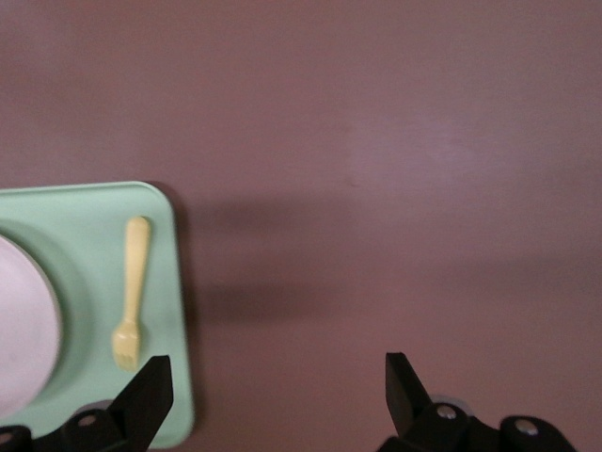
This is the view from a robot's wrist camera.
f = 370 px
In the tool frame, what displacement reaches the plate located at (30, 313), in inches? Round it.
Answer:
left by 10; down by 2; forward by 8
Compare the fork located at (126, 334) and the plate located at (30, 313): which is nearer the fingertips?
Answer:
fork
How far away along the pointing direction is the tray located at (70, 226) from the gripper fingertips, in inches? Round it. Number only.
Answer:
8
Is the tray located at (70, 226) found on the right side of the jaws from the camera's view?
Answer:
Nope.
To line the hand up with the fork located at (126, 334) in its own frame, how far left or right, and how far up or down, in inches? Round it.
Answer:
left by 6; down by 3
